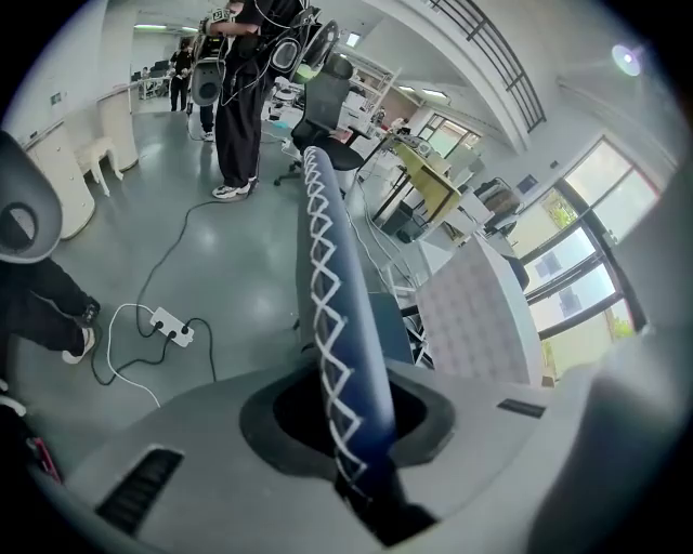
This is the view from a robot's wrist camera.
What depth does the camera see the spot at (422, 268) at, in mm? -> 1623
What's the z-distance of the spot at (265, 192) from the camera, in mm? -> 1186
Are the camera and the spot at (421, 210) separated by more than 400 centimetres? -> no
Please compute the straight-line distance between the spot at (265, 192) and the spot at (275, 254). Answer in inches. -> 25
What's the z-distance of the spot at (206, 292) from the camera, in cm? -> 68
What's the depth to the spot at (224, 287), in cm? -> 74
